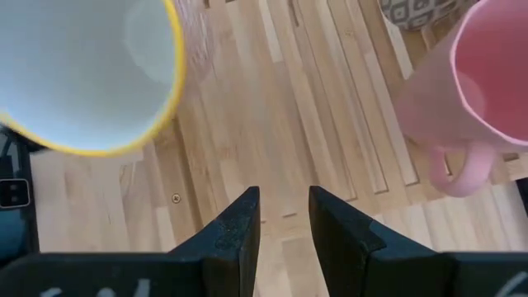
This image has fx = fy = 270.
Measured from the fingertips in the gripper frame, the grey-patterned mug lies 107 mm right, 82 mm up and 140 mm forward.
